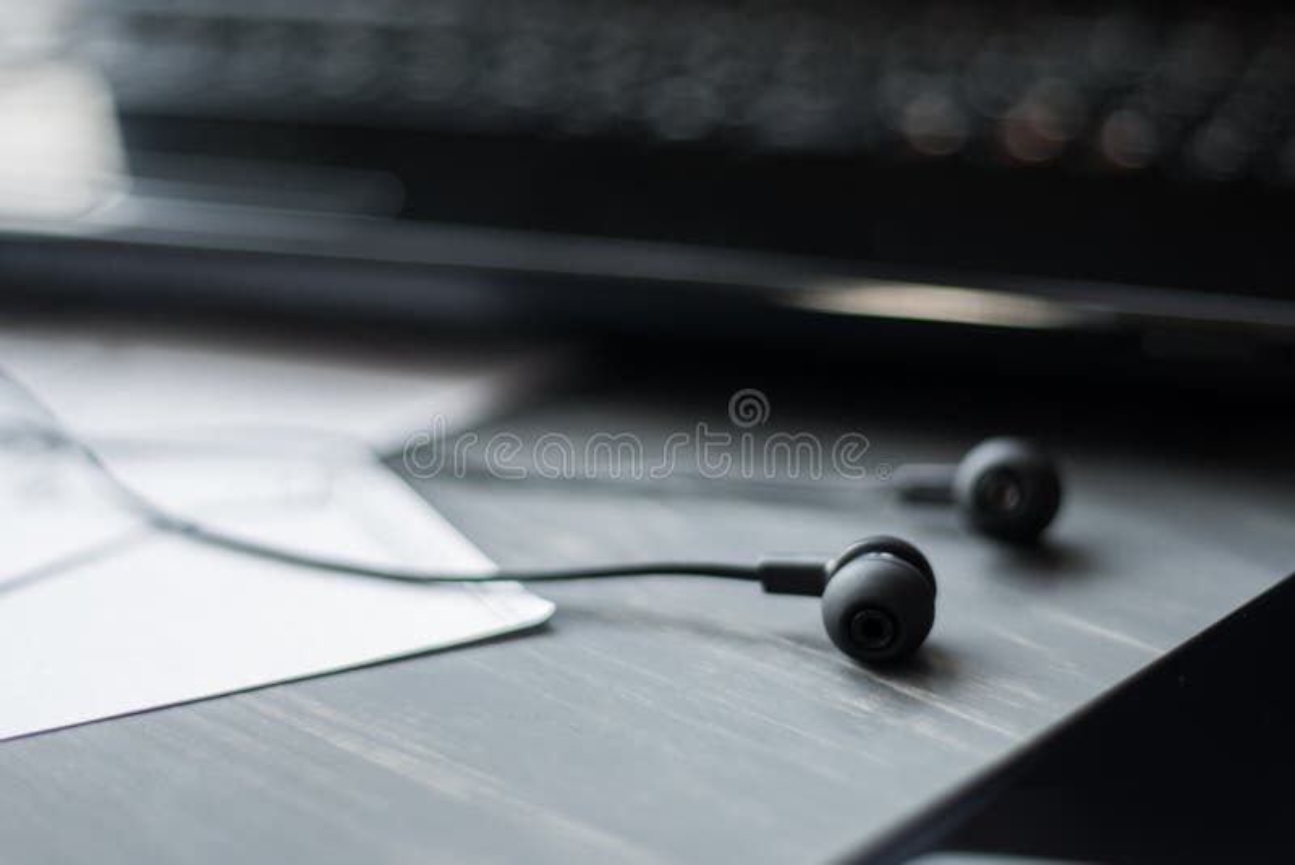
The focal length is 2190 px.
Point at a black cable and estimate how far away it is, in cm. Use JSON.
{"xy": [445, 577], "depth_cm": 24.9}
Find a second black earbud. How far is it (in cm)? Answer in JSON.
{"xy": [993, 488], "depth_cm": 26.2}
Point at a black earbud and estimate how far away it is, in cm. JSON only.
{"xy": [865, 596], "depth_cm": 23.2}
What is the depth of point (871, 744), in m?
0.217
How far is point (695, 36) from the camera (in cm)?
34.3
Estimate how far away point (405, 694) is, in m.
0.228
